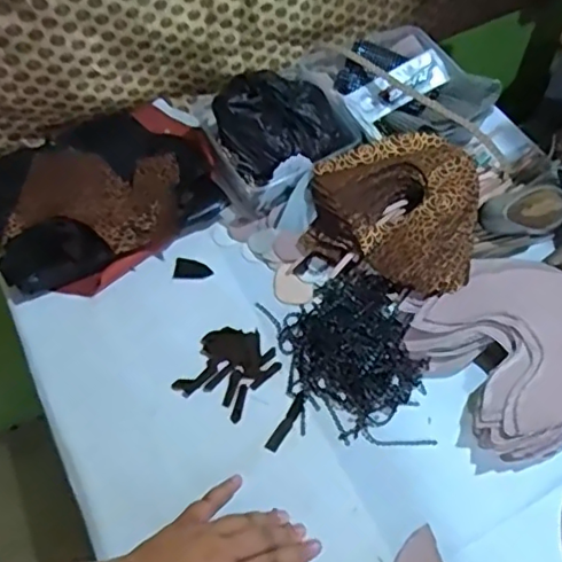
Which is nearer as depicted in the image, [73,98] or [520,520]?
[520,520]

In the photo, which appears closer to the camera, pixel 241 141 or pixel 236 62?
pixel 241 141

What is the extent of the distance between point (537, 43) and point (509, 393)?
2.921 feet

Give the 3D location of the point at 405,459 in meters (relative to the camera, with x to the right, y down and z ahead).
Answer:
(0.121, 0.173, 0.628)

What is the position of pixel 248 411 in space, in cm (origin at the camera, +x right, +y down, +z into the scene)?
(-3.2, 13.0, 65.0)

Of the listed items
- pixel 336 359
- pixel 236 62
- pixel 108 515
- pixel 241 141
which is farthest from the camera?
pixel 236 62

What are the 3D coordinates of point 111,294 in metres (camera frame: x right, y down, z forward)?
(-0.186, 0.014, 0.719)

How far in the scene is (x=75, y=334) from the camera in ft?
2.259

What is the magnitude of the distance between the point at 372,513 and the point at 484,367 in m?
0.193

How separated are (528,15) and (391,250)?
0.768 meters

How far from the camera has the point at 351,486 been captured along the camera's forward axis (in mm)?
615

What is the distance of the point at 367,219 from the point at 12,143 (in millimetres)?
480

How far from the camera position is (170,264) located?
74.2 cm

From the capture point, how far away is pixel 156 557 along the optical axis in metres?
0.531

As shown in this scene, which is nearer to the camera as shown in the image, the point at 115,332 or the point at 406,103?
the point at 115,332

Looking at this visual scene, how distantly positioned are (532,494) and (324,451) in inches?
7.98

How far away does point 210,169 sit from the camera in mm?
807

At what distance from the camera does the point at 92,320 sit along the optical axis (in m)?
0.699

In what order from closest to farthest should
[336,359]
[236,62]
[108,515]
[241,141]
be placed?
1. [108,515]
2. [336,359]
3. [241,141]
4. [236,62]

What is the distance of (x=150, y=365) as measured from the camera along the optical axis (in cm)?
67.3

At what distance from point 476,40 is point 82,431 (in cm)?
94.4

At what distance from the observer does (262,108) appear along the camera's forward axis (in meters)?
0.733

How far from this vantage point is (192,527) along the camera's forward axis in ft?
1.809
